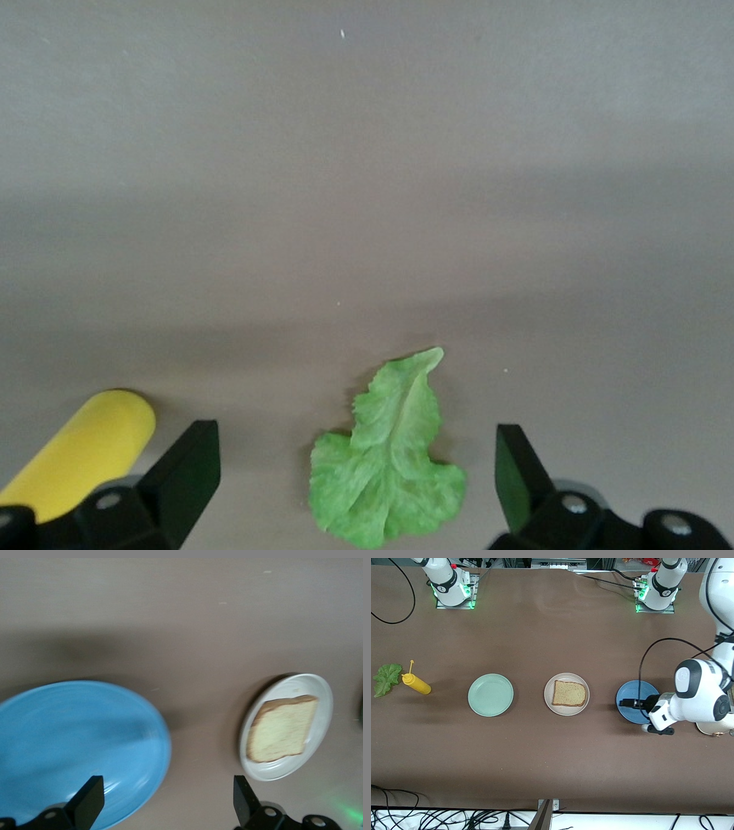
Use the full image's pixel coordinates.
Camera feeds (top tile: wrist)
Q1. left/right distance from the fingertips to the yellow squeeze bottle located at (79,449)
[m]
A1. Left by 0.165 m.

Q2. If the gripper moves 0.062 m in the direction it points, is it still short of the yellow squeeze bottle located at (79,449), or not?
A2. Yes.

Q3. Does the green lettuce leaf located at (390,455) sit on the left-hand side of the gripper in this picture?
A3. No.

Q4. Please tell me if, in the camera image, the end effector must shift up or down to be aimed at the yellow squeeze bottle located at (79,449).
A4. Down.

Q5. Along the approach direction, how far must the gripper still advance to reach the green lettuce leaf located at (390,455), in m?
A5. 0.164 m.

